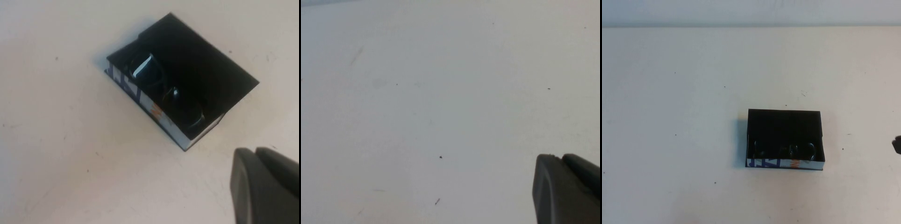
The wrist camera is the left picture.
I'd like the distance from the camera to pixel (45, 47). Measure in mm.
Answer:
440 millimeters
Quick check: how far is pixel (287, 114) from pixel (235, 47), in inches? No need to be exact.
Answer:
5 inches
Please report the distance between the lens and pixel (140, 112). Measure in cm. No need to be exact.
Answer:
40 centimeters
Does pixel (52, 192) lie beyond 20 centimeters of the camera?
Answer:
yep
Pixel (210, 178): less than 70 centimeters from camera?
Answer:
yep
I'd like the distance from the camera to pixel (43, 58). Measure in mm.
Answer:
431 millimeters
